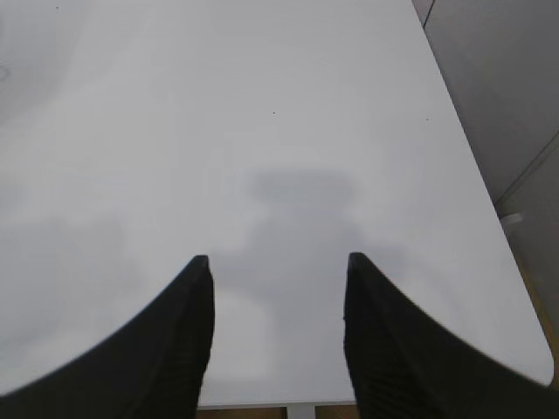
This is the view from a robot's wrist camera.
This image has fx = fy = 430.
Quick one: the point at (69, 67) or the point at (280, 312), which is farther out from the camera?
Comparing how far the point at (280, 312) and the point at (69, 67) are from the camera, the farther is the point at (69, 67).
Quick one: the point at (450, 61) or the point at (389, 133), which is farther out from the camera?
Comparing how far the point at (389, 133) and the point at (450, 61) are from the camera, the farther is the point at (450, 61).
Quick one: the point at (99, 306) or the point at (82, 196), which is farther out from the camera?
Comparing how far the point at (82, 196) and the point at (99, 306) are from the camera, the farther is the point at (82, 196).
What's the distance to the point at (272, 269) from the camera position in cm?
Relative to the camera, the point at (272, 269) sits at a depth of 37.8cm.
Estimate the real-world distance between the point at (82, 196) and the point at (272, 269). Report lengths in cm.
As the crow flies, the point at (82, 196) to the point at (272, 269) is 19.1cm.
